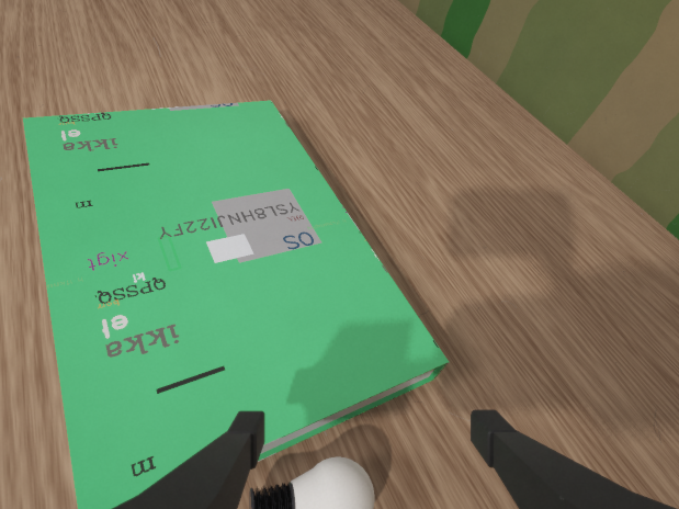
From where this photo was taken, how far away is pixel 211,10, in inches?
~16.1 in

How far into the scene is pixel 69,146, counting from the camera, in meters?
~0.226 m

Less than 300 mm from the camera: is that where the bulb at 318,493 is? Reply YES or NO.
YES

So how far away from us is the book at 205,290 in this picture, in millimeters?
~187 mm

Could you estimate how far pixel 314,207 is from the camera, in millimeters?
~235 mm

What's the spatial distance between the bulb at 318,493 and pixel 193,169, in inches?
~6.7 in

